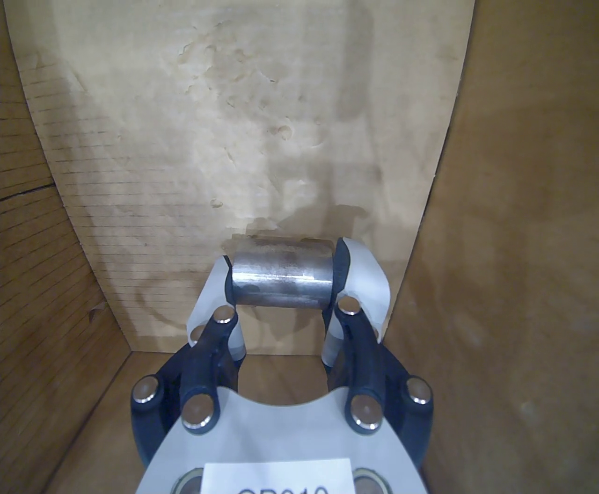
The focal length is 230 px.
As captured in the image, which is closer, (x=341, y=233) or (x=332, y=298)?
(x=332, y=298)

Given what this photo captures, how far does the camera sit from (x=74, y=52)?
9.4cm

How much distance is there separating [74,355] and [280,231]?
0.501 ft

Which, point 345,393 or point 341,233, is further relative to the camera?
point 341,233

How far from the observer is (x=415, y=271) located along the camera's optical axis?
143 mm

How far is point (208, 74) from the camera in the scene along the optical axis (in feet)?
0.328

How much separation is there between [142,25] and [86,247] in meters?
0.133

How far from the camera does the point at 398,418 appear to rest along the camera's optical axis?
0.063 meters

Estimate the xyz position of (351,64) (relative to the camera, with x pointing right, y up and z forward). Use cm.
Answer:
(2.7, 8.4, 9.7)

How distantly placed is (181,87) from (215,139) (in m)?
0.027

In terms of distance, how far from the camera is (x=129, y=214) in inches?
5.29

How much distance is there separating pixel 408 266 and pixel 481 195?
6.7 cm

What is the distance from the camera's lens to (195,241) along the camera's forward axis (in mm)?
143

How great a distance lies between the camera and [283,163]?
12.0cm

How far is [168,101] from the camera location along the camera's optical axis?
4.16 inches

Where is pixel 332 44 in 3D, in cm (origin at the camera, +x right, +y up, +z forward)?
(1.9, 9.1, 9.4)

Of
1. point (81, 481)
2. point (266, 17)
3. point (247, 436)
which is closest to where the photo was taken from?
point (247, 436)
